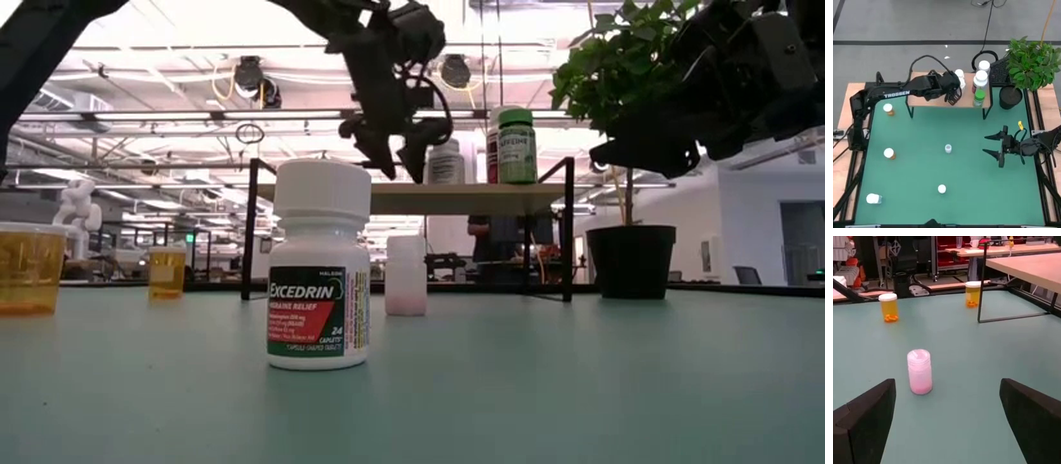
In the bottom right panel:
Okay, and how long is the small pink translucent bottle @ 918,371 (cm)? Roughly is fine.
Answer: 7cm.
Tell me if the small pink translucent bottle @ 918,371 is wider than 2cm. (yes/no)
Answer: Yes.
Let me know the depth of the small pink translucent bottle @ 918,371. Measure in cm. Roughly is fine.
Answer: 28cm.
